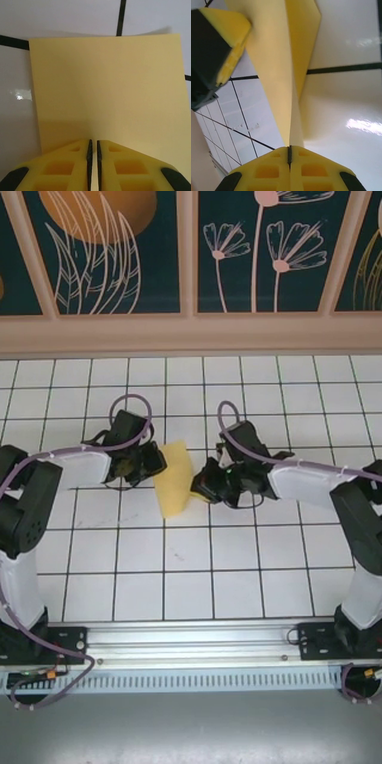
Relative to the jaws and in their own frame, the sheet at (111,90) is 0.009 metres to the right, 0.025 metres up and 0.016 metres forward.
